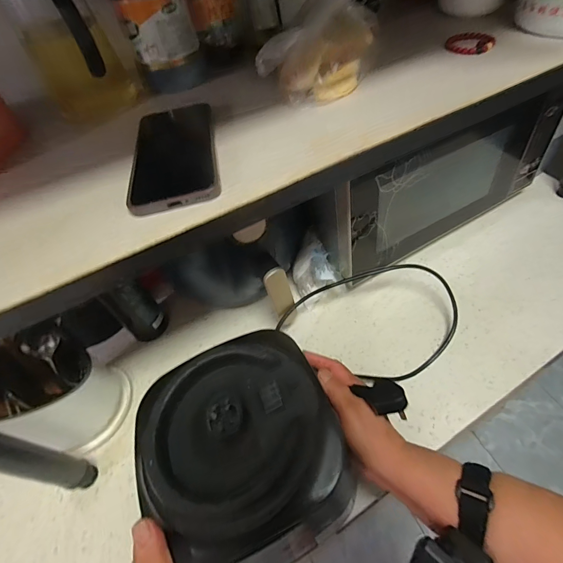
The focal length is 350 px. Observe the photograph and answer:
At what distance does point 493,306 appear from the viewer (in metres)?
0.558

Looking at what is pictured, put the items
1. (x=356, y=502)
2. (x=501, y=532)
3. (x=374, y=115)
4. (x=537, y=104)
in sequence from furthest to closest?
1. (x=537, y=104)
2. (x=356, y=502)
3. (x=374, y=115)
4. (x=501, y=532)

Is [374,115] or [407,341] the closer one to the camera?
[374,115]

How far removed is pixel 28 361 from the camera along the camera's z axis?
0.490 meters

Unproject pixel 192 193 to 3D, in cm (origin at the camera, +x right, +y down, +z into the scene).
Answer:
(-7.5, -7.7, 30.1)

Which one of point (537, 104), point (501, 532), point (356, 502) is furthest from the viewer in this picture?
point (537, 104)

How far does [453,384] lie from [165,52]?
1.908 ft

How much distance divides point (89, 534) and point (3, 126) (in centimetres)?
48.2

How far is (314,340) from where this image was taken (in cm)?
58.0

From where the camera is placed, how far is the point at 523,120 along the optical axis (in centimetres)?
48.9

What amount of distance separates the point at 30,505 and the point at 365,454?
1.474 feet

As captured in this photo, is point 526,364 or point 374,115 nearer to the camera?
point 374,115

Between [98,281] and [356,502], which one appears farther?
[98,281]

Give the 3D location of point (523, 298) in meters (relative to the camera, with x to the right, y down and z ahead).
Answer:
(0.414, 0.028, 0.560)

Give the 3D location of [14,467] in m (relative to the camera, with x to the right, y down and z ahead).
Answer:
(-0.272, 0.187, 0.425)

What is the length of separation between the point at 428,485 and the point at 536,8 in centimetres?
58.0

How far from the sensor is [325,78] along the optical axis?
14.05 inches

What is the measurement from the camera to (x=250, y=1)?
1.467 feet

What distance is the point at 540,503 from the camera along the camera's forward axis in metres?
0.280

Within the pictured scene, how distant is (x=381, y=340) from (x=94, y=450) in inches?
17.03

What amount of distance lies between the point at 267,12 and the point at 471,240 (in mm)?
525

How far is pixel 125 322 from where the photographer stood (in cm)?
57.9

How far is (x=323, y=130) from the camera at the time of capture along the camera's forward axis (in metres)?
0.342
